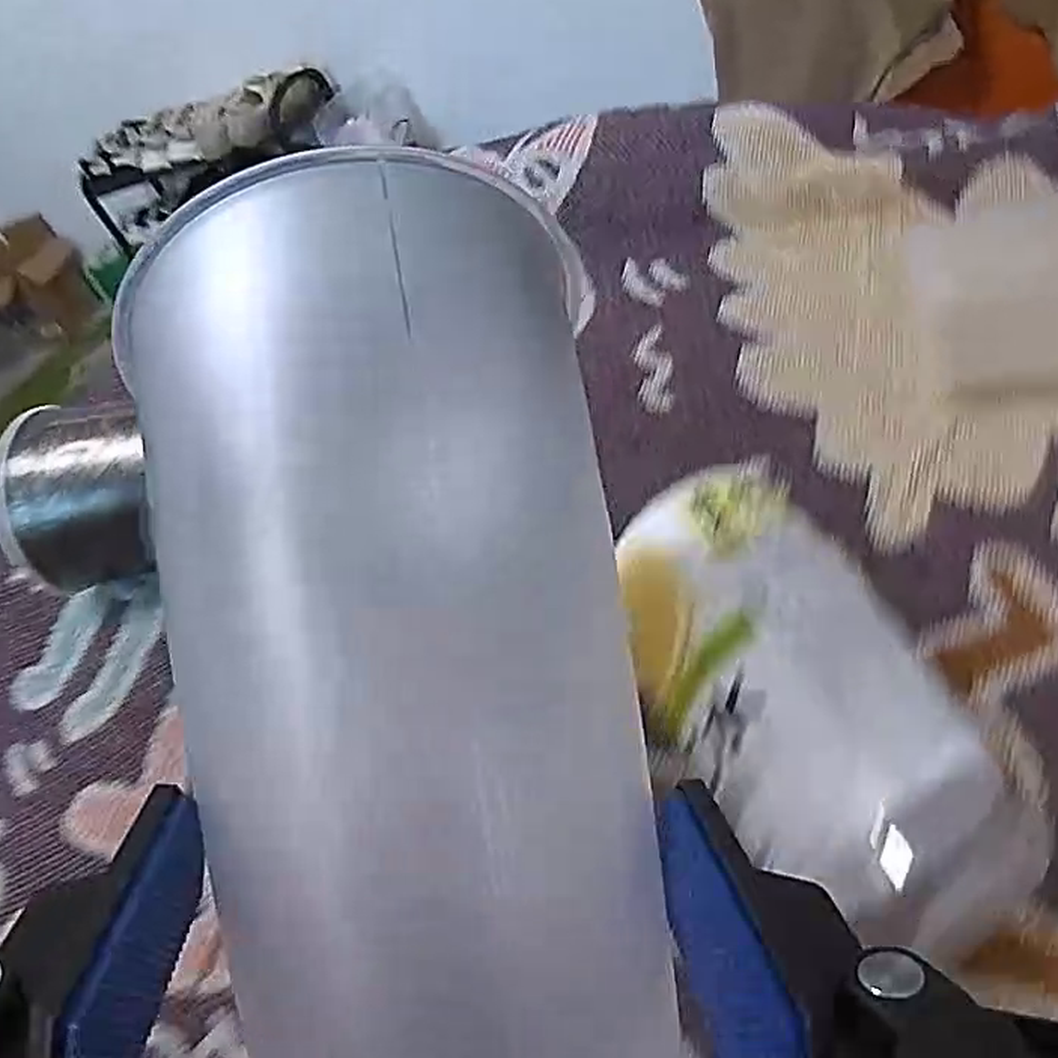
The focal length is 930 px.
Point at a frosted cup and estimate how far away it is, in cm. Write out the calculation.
Position in the image: (345, 342)
Edge pixels: (187, 751), (631, 675)
Span in the image = √((631 - 187)² + (751 - 675)²) = 450 px
Actual span ≈ 5.7 cm
Depth = focal length × actual span / span in the image = 930 × 5.7 / 450 = 11.8 cm
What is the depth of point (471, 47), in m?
1.63
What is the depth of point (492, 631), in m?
0.11
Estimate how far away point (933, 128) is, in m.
0.34
